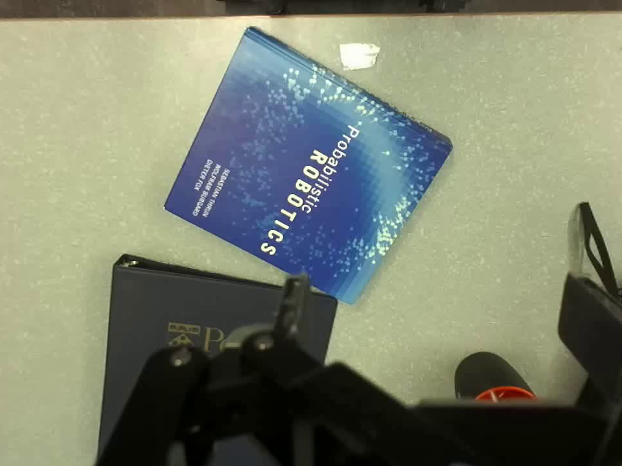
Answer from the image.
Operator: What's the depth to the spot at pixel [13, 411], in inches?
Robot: Somewhere near 26.2 inches.
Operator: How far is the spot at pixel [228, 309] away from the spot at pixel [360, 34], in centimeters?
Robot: Estimated: 34.2 centimeters.
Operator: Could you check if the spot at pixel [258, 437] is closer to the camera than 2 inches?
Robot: no
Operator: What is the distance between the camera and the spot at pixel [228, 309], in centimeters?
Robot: 57.4 centimeters, roughly.
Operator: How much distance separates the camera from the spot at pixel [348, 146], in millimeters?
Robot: The camera is 489 millimeters from the spot at pixel [348, 146].
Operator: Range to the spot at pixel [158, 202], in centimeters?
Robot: Its depth is about 56.0 centimeters.
